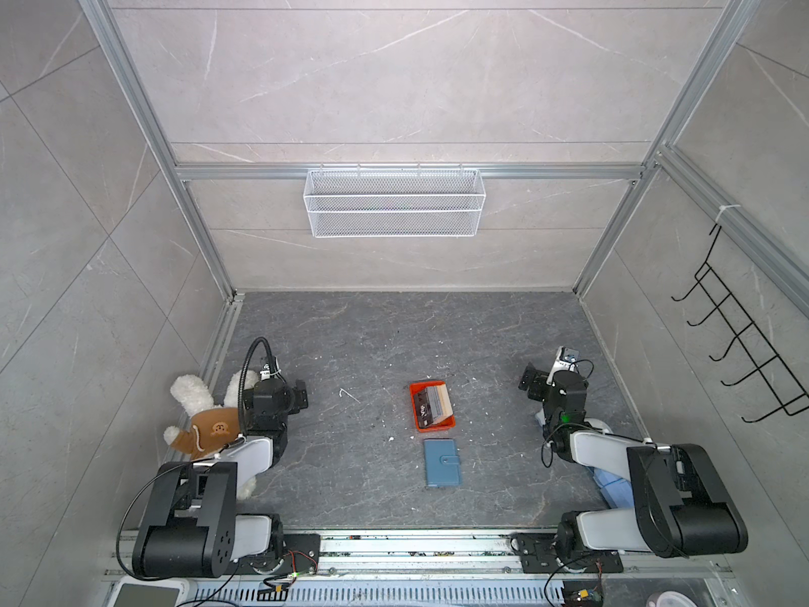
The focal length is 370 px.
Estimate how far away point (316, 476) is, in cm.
85.3
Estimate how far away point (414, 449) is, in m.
0.893
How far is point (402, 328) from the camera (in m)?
1.135
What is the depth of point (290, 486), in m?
0.837
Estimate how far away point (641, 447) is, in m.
0.486
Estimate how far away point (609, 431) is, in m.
0.894
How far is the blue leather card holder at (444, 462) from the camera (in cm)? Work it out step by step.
Opposite edges: (425, 462), (462, 462)
Physical span ≈ 8.7 cm
Apparent span = 462 − 425 = 37 px
Depth = focal length × physical span / apparent span = 370 × 8.7 / 37 = 87.0 cm
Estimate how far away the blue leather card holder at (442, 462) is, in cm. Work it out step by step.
Opposite edges: (442, 437), (442, 487)
Physical span ≈ 11.4 cm
Apparent span = 487 − 437 = 50 px
Depth = focal length × physical span / apparent span = 370 × 11.4 / 50 = 84.4 cm
